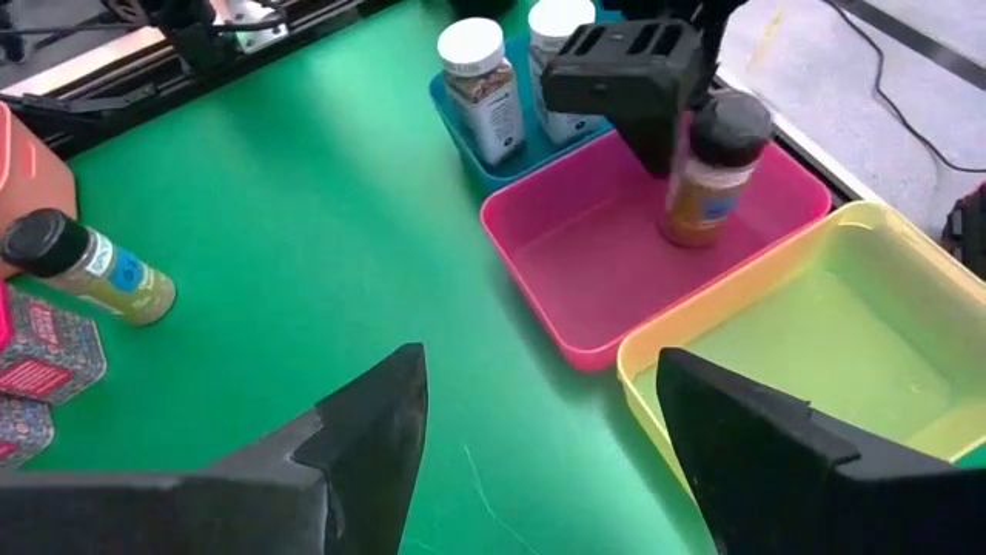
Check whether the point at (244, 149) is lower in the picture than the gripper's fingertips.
No
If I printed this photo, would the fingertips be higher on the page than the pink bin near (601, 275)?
No
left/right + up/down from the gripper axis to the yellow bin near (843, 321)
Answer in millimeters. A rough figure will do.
Right 211 millimeters, down 81 millimeters
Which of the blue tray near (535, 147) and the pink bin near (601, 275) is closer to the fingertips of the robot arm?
The pink bin
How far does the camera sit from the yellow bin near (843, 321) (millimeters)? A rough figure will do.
Approx. 321 millimeters
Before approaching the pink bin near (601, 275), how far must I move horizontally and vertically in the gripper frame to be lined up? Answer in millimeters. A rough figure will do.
Right 63 millimeters, down 68 millimeters
